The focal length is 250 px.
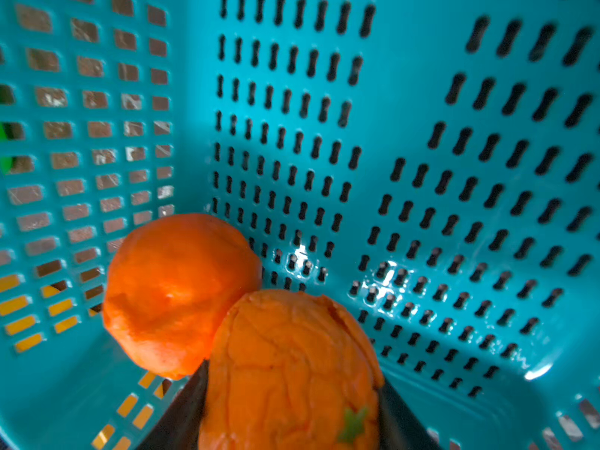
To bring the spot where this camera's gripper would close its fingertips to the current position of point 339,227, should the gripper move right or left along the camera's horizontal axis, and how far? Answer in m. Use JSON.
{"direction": "right", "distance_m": 0.024}

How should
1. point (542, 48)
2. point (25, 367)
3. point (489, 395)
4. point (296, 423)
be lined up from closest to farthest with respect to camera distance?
point (296, 423)
point (542, 48)
point (25, 367)
point (489, 395)

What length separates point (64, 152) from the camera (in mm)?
90

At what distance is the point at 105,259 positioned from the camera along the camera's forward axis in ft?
0.384

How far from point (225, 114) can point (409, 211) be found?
95 mm

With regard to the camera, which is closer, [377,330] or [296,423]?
[296,423]

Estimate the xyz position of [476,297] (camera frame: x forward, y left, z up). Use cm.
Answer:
(11.5, -7.6, -3.0)

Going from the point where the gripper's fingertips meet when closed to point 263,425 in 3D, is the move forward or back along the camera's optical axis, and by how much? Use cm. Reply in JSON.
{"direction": "back", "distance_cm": 3.3}

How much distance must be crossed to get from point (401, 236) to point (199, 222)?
3.51 inches

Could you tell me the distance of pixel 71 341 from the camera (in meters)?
0.117

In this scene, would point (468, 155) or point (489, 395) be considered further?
point (489, 395)

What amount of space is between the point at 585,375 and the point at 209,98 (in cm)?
19.7

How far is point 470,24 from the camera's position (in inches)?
3.32

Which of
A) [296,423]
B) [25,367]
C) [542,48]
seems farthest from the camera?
[25,367]

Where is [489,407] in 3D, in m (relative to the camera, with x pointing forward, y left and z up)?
(0.133, -0.095, -0.085)

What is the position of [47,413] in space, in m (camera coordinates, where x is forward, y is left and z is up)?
(0.111, 0.119, -0.082)

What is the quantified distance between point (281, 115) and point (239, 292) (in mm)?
74

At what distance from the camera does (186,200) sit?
0.465 feet

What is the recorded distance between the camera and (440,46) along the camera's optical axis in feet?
0.290

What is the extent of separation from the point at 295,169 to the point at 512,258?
0.096 metres

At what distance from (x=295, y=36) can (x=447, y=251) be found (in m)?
0.103

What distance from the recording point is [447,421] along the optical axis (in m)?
0.138

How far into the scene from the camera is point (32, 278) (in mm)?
96

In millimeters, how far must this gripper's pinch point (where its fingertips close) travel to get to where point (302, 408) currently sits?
33

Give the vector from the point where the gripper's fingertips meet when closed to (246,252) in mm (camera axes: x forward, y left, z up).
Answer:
(17, 19, 40)

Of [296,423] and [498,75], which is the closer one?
[296,423]

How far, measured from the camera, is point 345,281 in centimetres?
13.4
